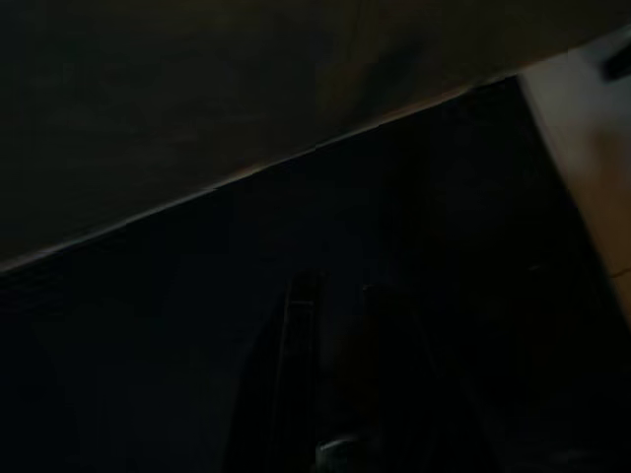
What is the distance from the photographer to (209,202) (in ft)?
2.197

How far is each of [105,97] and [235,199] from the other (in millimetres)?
354

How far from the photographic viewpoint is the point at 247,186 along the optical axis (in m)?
0.673

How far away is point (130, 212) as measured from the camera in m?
0.627

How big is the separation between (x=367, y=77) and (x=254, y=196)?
11.12 inches

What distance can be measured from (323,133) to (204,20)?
1.149ft

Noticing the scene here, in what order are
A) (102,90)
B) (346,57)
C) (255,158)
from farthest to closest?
1. (255,158)
2. (346,57)
3. (102,90)

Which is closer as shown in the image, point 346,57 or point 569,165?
point 346,57

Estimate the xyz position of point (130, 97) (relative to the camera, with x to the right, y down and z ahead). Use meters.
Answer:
(-0.158, -0.115, 0.336)

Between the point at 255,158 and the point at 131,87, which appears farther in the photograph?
the point at 255,158

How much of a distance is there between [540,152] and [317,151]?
1.285 feet

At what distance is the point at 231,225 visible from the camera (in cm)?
66.6

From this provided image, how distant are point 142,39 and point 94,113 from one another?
0.313 ft

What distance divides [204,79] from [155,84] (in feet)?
0.140

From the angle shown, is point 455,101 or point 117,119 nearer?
point 117,119

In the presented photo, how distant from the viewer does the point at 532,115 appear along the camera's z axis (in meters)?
0.706

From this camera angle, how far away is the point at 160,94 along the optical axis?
34.8 cm

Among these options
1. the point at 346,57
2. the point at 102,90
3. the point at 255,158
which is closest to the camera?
the point at 102,90

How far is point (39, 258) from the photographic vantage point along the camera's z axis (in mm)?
653

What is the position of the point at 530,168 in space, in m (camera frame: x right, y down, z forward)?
(0.372, -0.114, 0.690)

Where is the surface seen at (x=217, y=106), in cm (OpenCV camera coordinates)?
(-10.3, -13.0, 40.9)

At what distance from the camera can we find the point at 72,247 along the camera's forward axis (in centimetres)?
65.6

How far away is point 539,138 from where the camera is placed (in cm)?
70.1
